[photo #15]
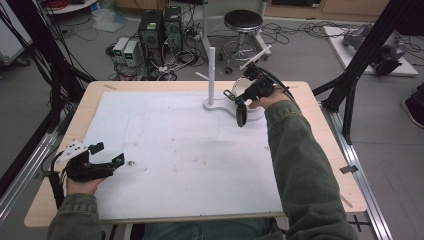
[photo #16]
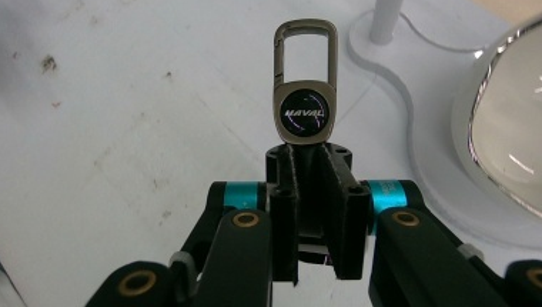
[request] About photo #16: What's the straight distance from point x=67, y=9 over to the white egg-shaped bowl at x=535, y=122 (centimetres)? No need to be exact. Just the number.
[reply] 49
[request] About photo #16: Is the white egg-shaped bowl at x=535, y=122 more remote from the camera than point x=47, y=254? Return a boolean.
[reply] false
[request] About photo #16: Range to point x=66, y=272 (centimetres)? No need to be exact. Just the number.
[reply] 30
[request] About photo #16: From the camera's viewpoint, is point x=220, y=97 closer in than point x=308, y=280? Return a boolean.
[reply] false
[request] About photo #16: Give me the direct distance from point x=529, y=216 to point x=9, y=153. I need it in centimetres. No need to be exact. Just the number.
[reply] 48
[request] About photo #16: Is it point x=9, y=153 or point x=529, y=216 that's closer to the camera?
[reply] point x=529, y=216
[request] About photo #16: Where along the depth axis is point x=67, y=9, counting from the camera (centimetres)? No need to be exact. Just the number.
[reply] 38
